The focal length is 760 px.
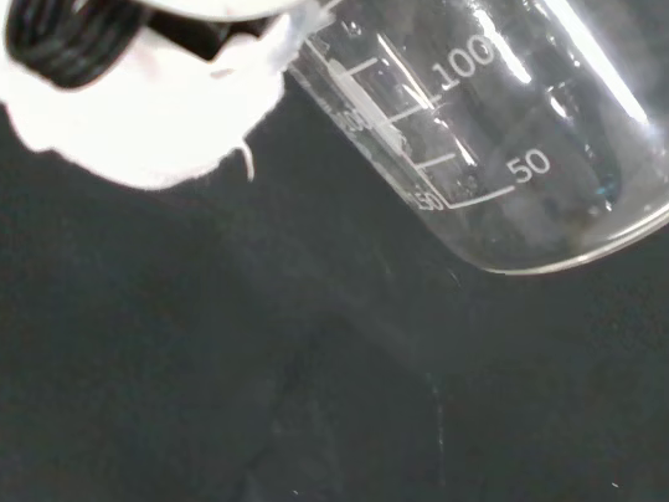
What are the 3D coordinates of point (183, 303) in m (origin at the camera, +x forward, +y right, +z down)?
(0.272, -0.054, 0.019)

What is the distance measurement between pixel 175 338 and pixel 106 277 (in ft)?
0.105

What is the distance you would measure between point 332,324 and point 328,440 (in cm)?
4.4

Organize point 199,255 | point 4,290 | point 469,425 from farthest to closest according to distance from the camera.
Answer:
1. point 469,425
2. point 199,255
3. point 4,290

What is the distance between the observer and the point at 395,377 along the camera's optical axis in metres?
0.310

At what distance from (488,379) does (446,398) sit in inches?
0.94

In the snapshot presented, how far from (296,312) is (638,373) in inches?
7.47

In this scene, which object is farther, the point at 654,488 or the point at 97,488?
the point at 654,488

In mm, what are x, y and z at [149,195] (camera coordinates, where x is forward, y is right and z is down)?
(270, -65, -20)

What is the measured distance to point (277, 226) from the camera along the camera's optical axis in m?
0.292

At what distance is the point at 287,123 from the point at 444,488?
16.3 cm

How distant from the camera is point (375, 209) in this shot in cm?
31.4

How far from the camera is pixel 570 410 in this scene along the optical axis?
35.3cm

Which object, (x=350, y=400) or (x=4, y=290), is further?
(x=350, y=400)

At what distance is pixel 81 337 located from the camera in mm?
255

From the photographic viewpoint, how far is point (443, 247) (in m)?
0.328

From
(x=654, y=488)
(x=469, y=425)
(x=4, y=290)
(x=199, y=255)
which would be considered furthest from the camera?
(x=654, y=488)

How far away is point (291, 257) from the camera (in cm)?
29.4

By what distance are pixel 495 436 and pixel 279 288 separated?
120 mm

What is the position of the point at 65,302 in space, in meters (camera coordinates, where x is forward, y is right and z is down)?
(0.254, -0.089, 0.017)

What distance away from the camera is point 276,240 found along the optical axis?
0.955 ft

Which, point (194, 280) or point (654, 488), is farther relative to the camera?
point (654, 488)

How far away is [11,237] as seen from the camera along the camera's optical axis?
0.248 metres
